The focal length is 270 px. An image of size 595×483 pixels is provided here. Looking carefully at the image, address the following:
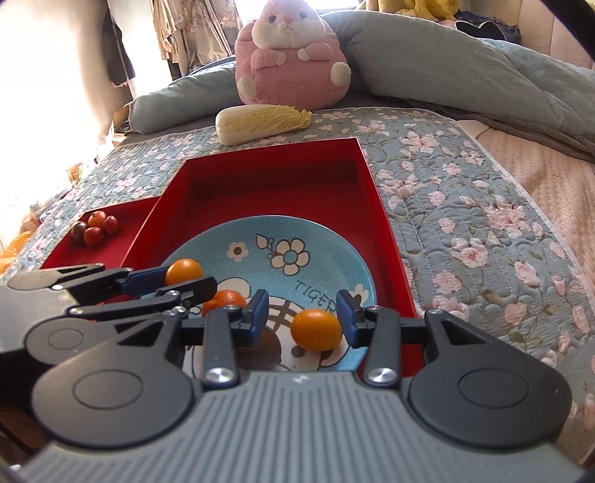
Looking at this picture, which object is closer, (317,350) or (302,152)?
(317,350)

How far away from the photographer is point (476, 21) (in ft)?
3.26

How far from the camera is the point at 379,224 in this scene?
238mm

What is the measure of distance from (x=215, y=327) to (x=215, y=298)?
137 mm

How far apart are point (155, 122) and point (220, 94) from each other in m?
0.24

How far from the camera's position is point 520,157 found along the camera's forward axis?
392mm

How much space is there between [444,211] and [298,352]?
226 millimetres

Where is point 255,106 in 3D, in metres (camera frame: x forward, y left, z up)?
(0.530, 0.096, 0.253)

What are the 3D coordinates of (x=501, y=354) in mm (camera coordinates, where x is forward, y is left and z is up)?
(54, -53, -34)

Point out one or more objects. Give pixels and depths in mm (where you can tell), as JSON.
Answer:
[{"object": "cabbage", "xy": [260, 123], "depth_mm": 528}, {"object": "pink plush", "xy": [292, 56], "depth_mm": 593}, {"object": "red box", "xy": [372, 193]}, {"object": "floral quilt", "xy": [465, 208], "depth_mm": 291}]

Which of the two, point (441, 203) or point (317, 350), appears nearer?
point (317, 350)

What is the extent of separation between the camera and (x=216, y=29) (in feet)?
5.88

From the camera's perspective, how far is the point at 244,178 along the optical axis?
1.198 feet

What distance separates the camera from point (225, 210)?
1.153 feet

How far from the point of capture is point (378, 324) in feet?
0.28

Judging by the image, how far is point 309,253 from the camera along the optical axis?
0.26 meters

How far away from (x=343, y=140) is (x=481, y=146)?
0.28 metres

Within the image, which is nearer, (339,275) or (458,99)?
(339,275)
